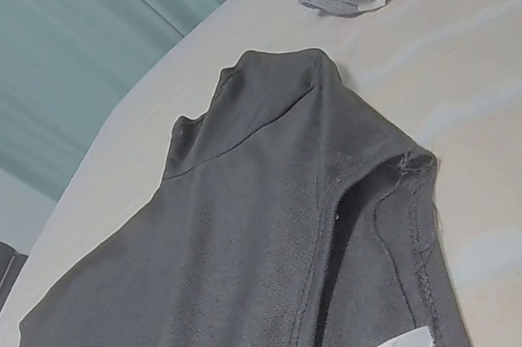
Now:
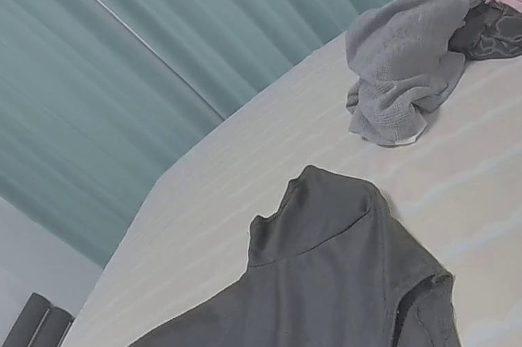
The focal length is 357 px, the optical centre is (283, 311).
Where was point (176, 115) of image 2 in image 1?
[138, 39]
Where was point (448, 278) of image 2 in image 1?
[428, 162]
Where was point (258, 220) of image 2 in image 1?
[181, 122]
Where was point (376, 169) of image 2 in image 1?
[331, 40]
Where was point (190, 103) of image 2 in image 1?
[153, 26]
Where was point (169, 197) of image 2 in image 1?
[120, 123]
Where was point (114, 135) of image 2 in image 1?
[70, 64]
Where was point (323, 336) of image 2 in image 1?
[231, 264]
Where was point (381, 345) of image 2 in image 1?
[310, 277]
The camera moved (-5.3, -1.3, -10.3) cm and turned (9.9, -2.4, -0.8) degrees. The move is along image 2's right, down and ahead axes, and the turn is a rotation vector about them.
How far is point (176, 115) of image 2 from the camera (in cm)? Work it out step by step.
Match in image 1: (138, 39)
Lens distortion: too large to triangulate
Depth by eye ≈ 164.8 cm
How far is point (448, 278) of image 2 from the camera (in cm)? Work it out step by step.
Match in image 1: (428, 162)
Lens distortion: too large to triangulate
Depth by eye ≈ 24.4 cm
